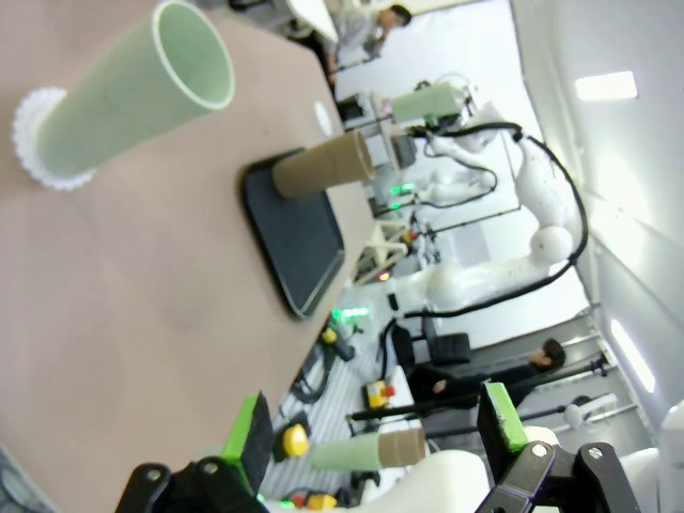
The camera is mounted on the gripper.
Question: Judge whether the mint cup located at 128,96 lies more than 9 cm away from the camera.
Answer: Yes

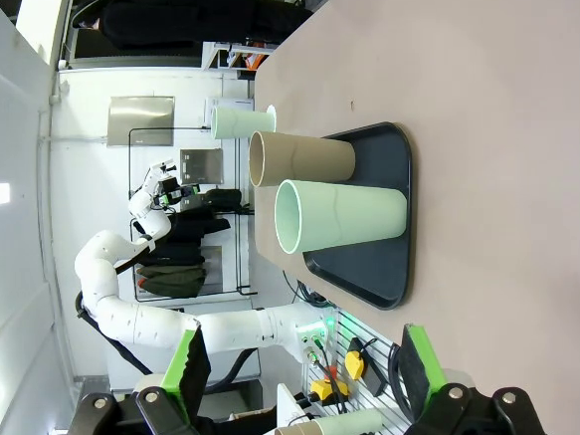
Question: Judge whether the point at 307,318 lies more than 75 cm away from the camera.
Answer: Yes

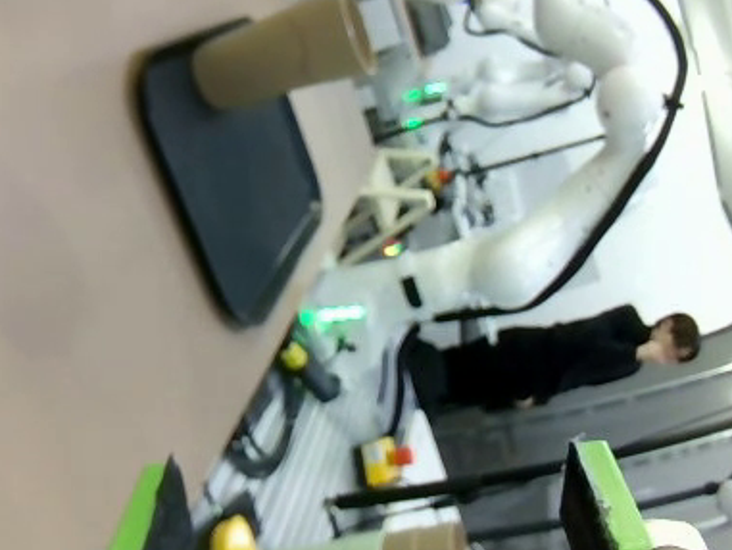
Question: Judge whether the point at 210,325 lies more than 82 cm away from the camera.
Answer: No

